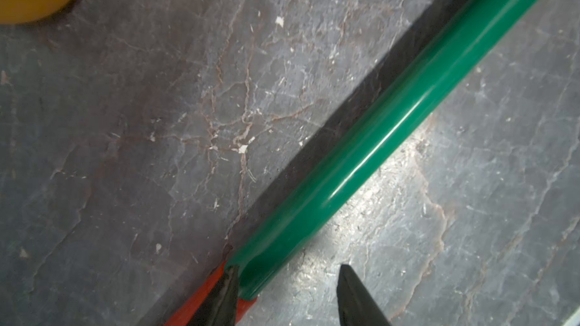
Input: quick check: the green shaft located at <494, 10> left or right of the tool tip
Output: right
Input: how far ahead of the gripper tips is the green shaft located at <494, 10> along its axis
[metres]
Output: 0.042 metres
